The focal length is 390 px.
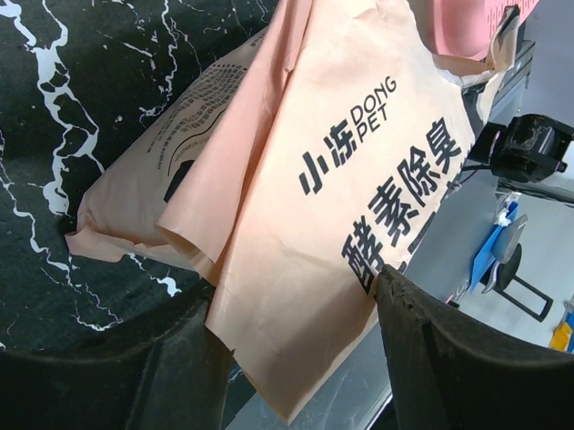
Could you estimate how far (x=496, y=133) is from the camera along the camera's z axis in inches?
21.58

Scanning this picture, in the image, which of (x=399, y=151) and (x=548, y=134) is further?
(x=548, y=134)

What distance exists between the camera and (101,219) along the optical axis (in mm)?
213

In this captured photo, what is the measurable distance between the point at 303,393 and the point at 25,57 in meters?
0.20

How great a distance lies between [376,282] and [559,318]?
2780 millimetres

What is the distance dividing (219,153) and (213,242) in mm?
24

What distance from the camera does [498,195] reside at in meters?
0.90

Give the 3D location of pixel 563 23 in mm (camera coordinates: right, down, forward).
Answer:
(481, -334, 647)

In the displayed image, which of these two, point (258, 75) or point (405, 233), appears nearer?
point (258, 75)

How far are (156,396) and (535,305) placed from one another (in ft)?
9.21

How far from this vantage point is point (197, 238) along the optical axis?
4.03 inches

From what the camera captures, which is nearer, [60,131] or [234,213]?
[234,213]

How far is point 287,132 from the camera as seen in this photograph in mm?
121

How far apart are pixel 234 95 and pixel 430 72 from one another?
0.358 feet

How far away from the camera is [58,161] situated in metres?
0.22

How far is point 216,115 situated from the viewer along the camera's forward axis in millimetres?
177

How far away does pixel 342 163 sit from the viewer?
138 mm

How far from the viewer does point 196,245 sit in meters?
0.10

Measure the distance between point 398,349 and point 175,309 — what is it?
0.195 feet

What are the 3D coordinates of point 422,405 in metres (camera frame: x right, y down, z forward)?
(0.029, 0.041, 0.083)

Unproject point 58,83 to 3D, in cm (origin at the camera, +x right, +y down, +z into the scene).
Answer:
(-11.8, -6.8, 21.1)

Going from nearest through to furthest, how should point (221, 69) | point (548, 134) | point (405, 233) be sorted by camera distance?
point (405, 233) < point (221, 69) < point (548, 134)

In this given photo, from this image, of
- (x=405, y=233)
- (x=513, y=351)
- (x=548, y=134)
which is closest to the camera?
(x=513, y=351)
